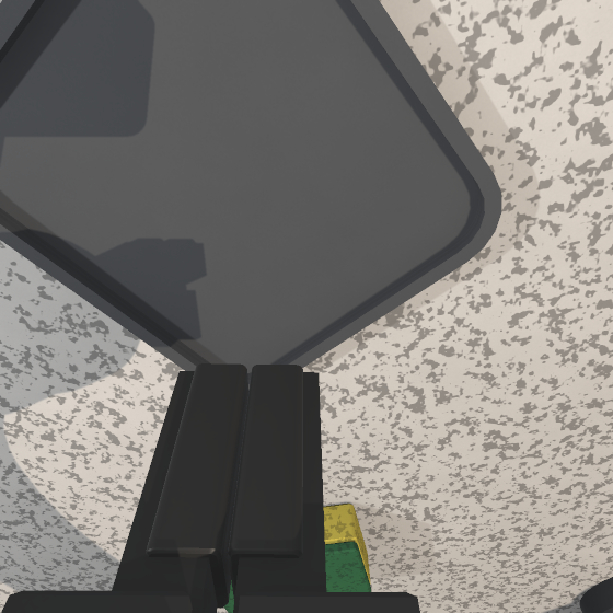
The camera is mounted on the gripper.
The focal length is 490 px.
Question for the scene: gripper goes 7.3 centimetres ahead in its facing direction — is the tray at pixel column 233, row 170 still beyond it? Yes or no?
yes

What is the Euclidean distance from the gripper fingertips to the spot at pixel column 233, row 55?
Distance from the claw tips to the spot at pixel column 233, row 55 is estimated at 10.6 centimetres.

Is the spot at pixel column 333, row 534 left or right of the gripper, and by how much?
Centering the tool tip on the spot at pixel column 333, row 534 calls for a sideways translation of 2.7 centimetres to the right.

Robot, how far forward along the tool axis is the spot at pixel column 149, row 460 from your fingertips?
The forward offset of the spot at pixel column 149, row 460 from the gripper's fingertips along the gripper's axis is 10.0 centimetres.

